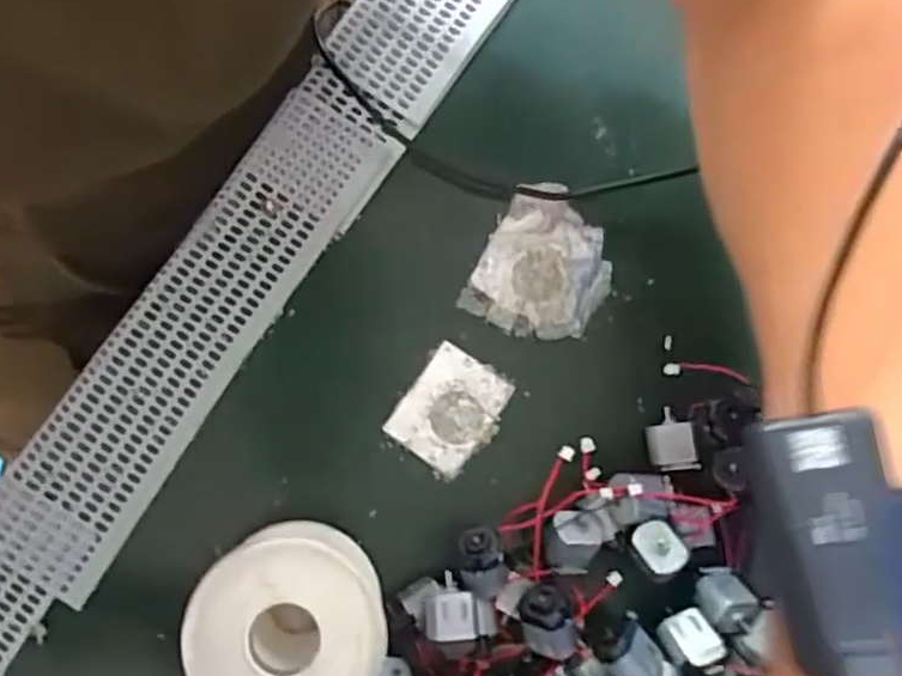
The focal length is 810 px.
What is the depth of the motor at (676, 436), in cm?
32.7
